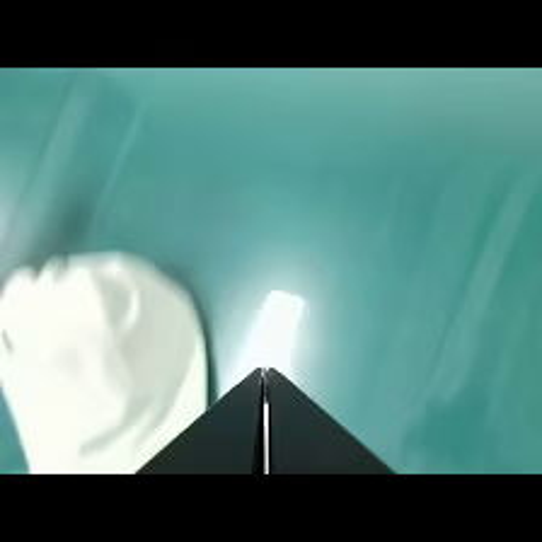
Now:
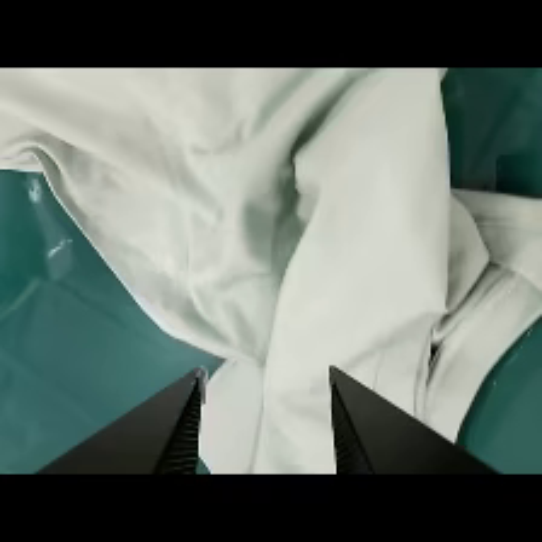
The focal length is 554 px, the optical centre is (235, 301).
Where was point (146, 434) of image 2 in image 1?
on the gripper
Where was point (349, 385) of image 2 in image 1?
on the gripper
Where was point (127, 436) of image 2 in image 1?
on the gripper
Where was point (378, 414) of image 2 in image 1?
on the gripper
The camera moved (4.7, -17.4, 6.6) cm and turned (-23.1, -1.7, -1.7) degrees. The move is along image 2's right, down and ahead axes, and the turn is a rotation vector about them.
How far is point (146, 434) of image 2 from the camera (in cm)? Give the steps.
In image 1: it moves with the camera, so can't triangulate
Depth by eye ≈ 12.1 cm
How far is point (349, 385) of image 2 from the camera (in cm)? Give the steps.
In image 1: it moves with the camera, so can't triangulate
Depth by eye ≈ 15.7 cm
